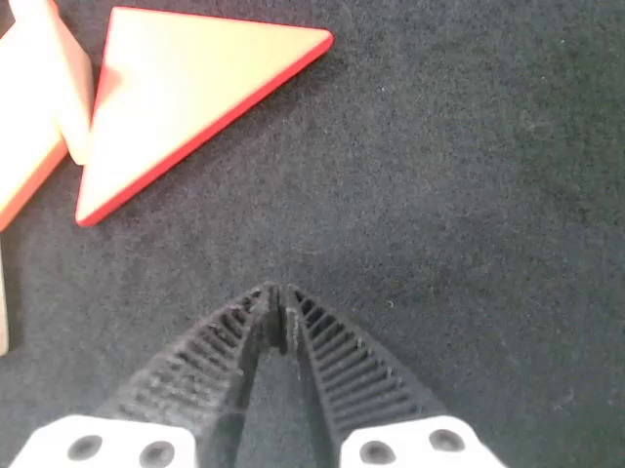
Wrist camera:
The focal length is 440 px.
How far away from the viewer does the spot at (70, 309) sit? 14.1 centimetres
depth from camera for the red triangle at (176, 88) 14.0 centimetres
Range to the spot at (565, 348)? 12.9 centimetres
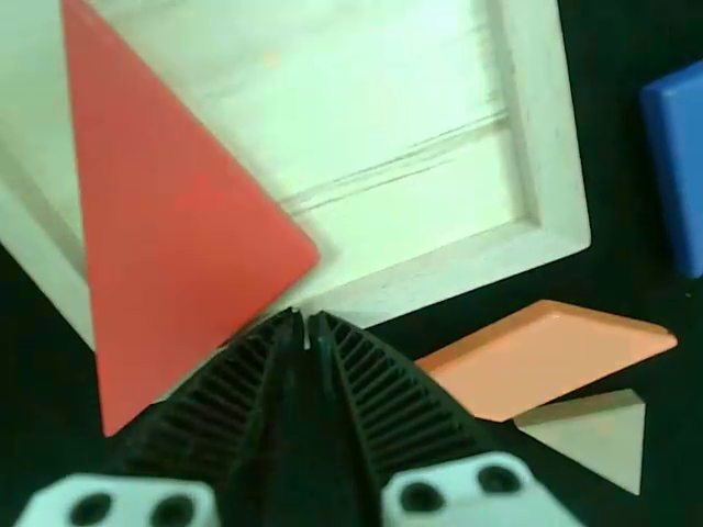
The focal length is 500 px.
How far away from the viewer does the orange parallelogram at (539, 349) sit? 12.6 centimetres
depth from camera for the red triangle at (165, 230) 11.1 centimetres
Range to the small tan triangle at (592, 434)? 14.3 centimetres
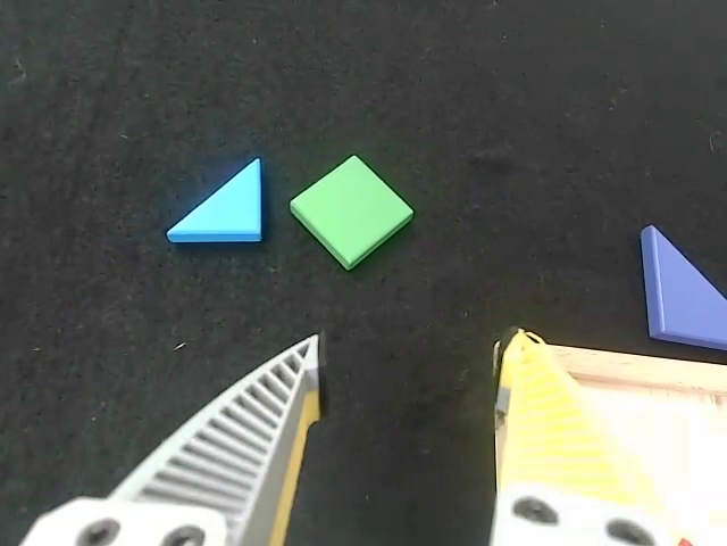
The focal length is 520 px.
How far away from the viewer does the light blue triangle at (223, 214) sit? 19.4 centimetres
depth from camera for the dark blue triangle at (684, 295) 20.2 centimetres
Range to the spot at (281, 284)? 19.4 centimetres
